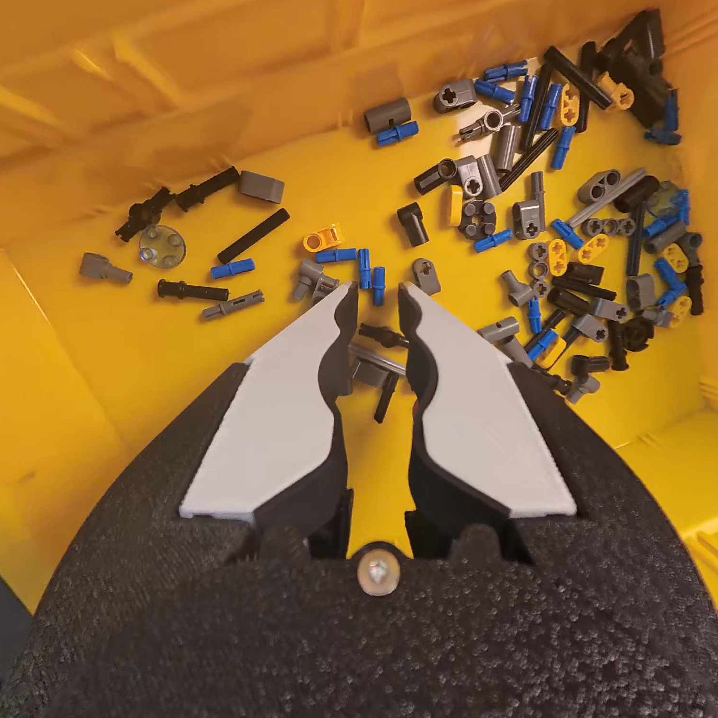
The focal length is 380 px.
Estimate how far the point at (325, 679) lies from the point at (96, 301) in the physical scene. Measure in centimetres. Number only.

14.9

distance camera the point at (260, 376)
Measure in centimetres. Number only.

9.3

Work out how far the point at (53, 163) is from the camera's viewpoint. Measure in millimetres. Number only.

94

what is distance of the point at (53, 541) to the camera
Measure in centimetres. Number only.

13.2

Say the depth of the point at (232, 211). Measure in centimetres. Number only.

14.0

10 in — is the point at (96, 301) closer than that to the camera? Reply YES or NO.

YES

